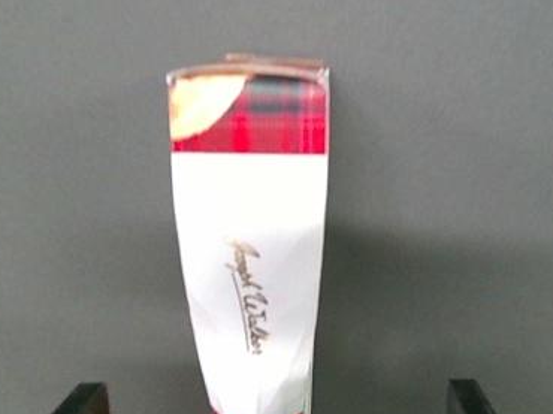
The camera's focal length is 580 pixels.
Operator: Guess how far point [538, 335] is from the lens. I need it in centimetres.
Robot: The camera is 23.5cm from point [538, 335].
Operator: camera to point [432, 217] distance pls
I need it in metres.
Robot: 0.229m, roughly.
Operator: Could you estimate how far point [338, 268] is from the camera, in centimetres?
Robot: I'd estimate 23.9cm.
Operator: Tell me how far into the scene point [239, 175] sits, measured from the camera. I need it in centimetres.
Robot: I'd estimate 14.3cm.
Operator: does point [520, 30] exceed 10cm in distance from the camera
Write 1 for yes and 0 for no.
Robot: 1
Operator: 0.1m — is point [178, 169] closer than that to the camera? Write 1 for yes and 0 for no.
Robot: 0
